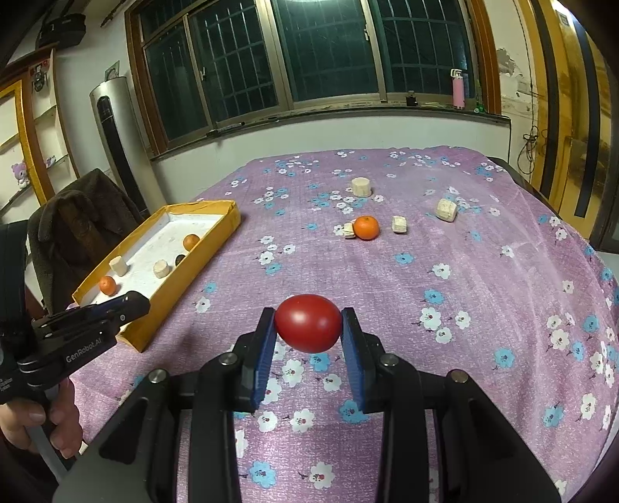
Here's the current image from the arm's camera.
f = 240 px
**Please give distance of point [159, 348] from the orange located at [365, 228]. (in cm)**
29.8 cm.

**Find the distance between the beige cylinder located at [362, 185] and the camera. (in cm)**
41.0 cm.

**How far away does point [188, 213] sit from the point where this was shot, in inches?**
18.5 in.

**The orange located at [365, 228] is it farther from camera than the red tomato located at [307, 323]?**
Yes.

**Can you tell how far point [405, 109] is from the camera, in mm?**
1013 mm.

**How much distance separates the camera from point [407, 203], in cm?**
37.3 cm.

